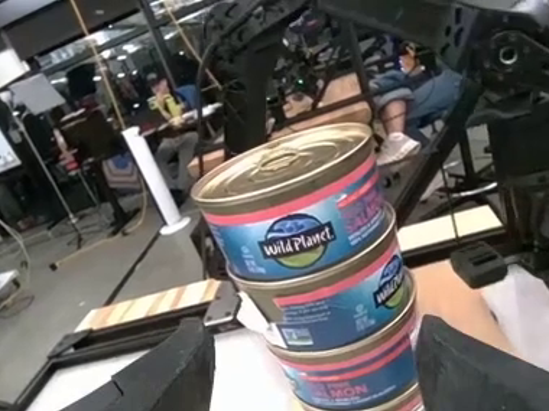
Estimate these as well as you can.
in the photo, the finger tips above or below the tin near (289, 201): below
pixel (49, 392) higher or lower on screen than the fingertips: lower
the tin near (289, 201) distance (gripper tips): 5 cm
